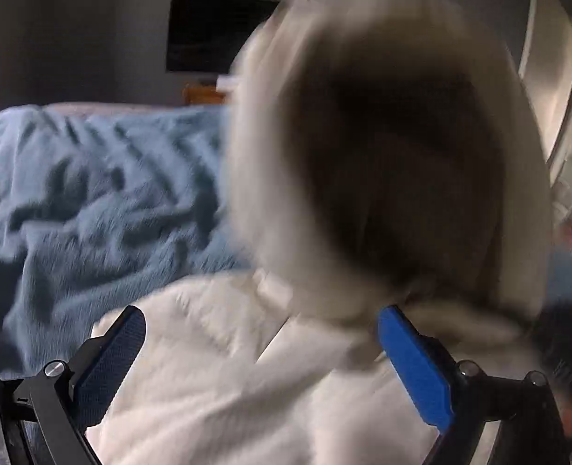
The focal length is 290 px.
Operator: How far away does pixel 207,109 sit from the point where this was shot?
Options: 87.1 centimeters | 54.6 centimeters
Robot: 54.6 centimeters
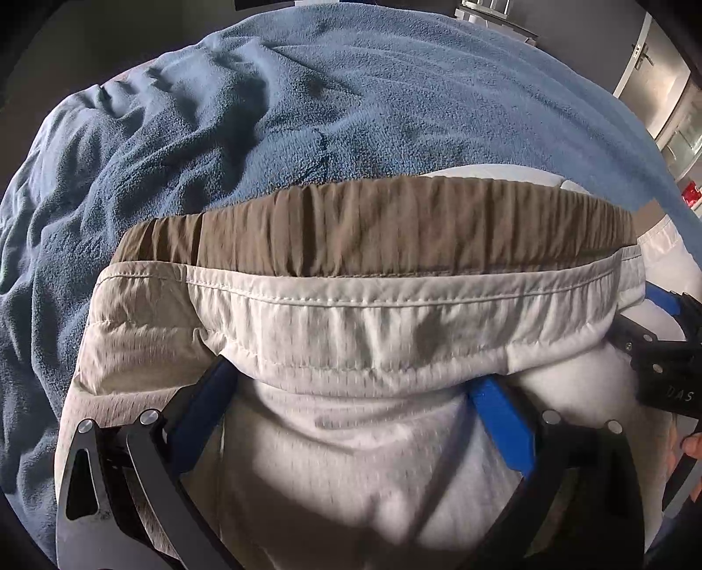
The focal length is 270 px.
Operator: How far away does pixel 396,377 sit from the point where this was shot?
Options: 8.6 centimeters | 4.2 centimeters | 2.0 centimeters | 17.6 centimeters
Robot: 8.6 centimeters
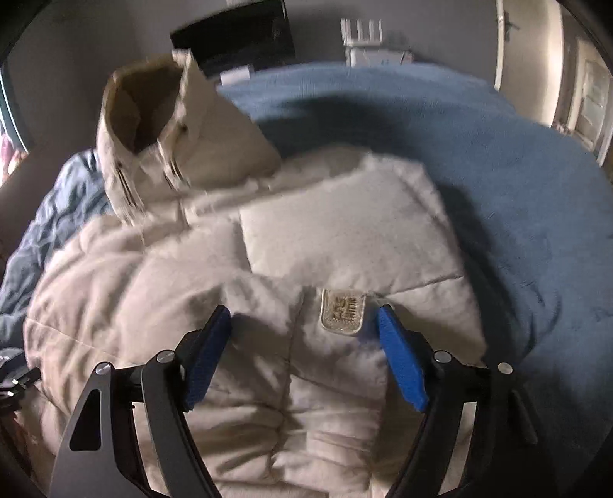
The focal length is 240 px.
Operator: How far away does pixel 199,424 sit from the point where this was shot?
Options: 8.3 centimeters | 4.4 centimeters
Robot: 8.3 centimeters
